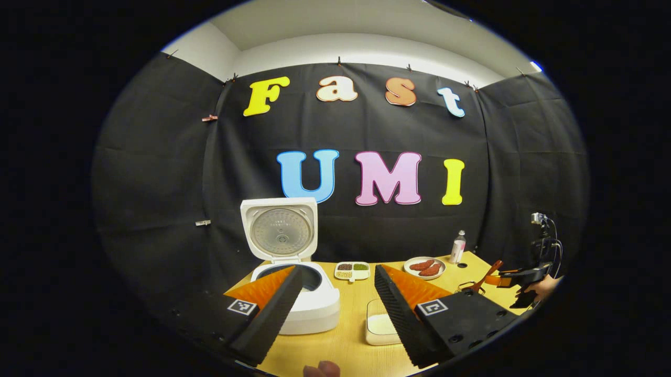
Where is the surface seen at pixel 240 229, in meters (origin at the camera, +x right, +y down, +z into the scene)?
(-0.572, 0.258, 0.876)

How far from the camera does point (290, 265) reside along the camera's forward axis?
0.517m

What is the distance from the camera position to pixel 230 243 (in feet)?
2.844

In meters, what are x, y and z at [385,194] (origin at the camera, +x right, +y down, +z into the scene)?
(0.258, 0.017, 0.845)

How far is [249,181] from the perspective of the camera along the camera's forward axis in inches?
34.12

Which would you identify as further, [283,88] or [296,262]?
[283,88]

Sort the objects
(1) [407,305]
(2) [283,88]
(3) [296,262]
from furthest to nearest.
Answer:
1. (2) [283,88]
2. (3) [296,262]
3. (1) [407,305]

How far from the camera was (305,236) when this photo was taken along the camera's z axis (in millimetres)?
541

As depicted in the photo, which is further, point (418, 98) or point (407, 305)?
point (418, 98)

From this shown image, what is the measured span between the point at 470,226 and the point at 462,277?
19.85 inches

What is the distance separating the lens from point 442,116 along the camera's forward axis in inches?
30.60

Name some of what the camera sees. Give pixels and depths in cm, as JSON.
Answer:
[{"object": "white rice cooker", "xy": [309, 306], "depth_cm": 27.3}]

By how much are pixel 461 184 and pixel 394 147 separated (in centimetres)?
49.9

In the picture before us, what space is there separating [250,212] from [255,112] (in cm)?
76.6

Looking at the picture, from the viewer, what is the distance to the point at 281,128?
85.1cm

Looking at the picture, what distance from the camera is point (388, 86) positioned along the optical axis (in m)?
0.799

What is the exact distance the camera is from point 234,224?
87.0 centimetres

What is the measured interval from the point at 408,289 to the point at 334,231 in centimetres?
80.3
